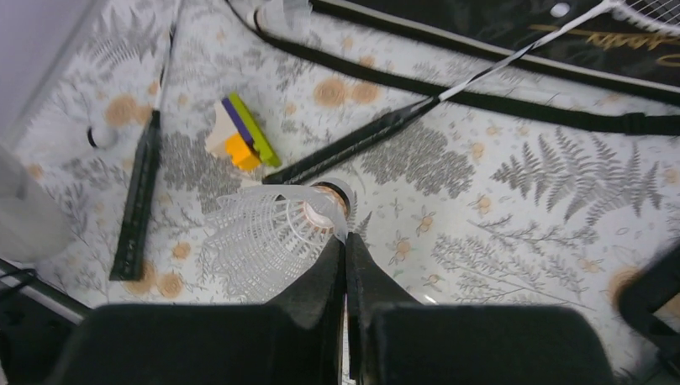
**Question:** Is the spot at column 314, row 59 nearer the camera than the spot at column 650, row 234, or is it the reverse?
**Answer:** the spot at column 650, row 234

**Question:** Estimate how far from the lens the spot at column 419, row 371 is.
**Answer:** around 30 millimeters

**Question:** In terms of distance from the camera, does the spot at column 235, row 82 exceed the spot at column 429, row 336? Yes or no?
**Answer:** yes

**Question:** Which sits further from the lens, the spot at column 475, row 79 or the spot at column 45, row 30?
**Answer:** the spot at column 45, row 30

**Question:** Estimate the true distance between the spot at column 419, row 371 and the spot at column 650, row 234.
**Answer:** around 418 millimeters

**Question:** Find the real distance, not the image one, between the spot at column 429, row 336 and the spot at column 235, row 82.
**Answer:** around 473 millimeters

